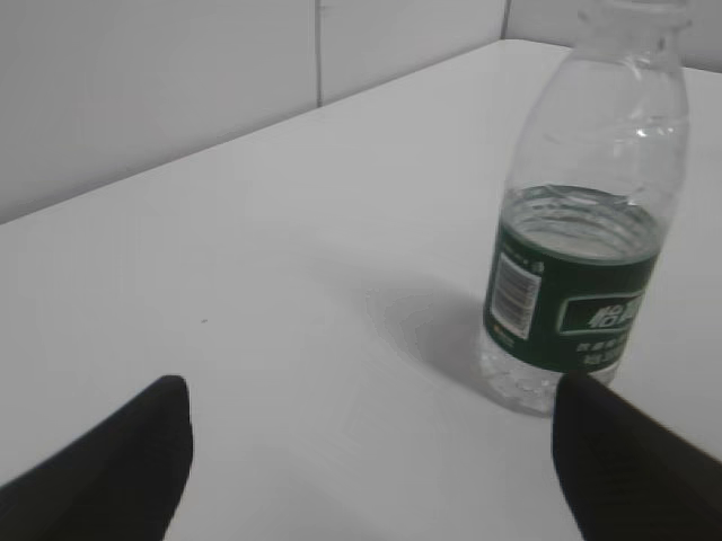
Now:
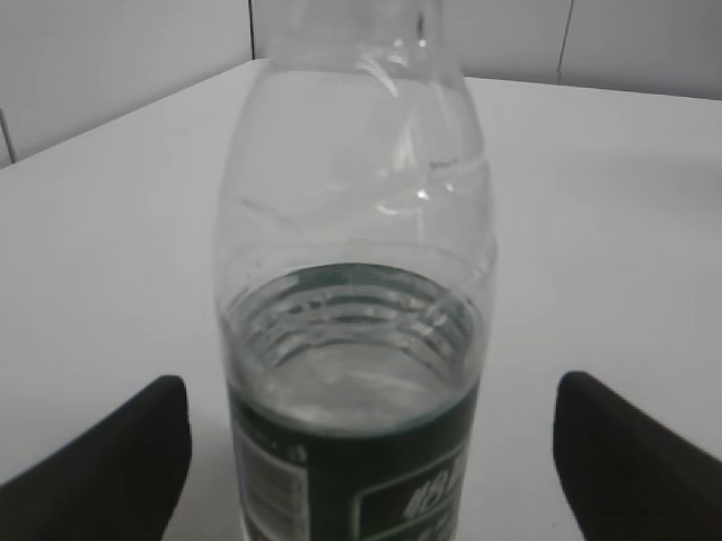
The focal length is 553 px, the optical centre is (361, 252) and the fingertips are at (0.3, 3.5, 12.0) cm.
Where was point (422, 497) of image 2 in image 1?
[603, 316]
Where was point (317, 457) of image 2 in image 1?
[550, 270]
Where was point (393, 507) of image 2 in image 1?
[584, 316]
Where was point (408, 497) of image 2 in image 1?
[595, 312]
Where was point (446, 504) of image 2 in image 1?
[616, 331]
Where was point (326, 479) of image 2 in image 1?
[551, 284]
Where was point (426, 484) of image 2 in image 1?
[607, 308]
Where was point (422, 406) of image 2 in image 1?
[616, 259]
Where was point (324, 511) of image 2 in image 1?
[544, 304]
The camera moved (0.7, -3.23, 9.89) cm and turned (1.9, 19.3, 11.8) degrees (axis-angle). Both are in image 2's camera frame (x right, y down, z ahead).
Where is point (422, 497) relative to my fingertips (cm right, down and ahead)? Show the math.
In image 1: (603, 316)
Lens distortion: small
Corrected for the turn = (603, 316) rotated by (-1.9, -19.3, -11.8) degrees = (413, 300)
Shift in y = 300 − 497 = -197 px
Pixels from centre = 300 − 252 = 48 px
Depth = (focal length × move down − pixels from centre × move ahead) / shift = (553 × (-3.23) − 48 × 9.89) / (-197) = (-1786.19 − 474.72) / (-197) = -2260.91 / (-197) = 11.5 cm
Right of the camera = (x − centre x) × depth / focal length = (422 − 361) × 11.5 / 553 = 1.3 cm
Down from the camera = (y − centre y) × depth / focal length = (497 − 252) × 11.5 / 553 = 5.1 cm
Offset = (right, down, depth) − fingertips = (1.3, 5.1, 11.5) − (0.3, 3.5, 12.0) = (1.0, 1.6, -0.5) cm
If I closed now, would that point be between the fingertips? maybe
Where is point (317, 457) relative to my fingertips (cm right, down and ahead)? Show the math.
In image 1: (550, 270)
Lens distortion: small
Corrected for the turn = (550, 270) rotated by (-1.9, -19.3, -11.8) degrees = (360, 269)
Shift in y = 269 − 457 = -188 px
Pixels from centre = 269 − 252 = 17 px
Depth = (focal length × move down − pixels from centre × move ahead) / shift = (553 × (-3.23) − 17 × 9.89) / (-188) = (-1786.19 − 168.13) / (-188) = -1954.32 / (-188) = 10.4 cm
Right of the camera = (x − centre x) × depth / focal length = (317 − 361) × 10.4 / 553 = -0.8 cm
Down from the camera = (y − centre y) × depth / focal length = (457 − 252) × 10.4 / 553 = 3.9 cm
Offset = (right, down, depth) − fingertips = (-0.8, 3.9, 10.4) − (0.3, 3.5, 12.0) = (-1.1, 0.4, -1.6) cm
If I closed now, would that point be between the fingertips? yes
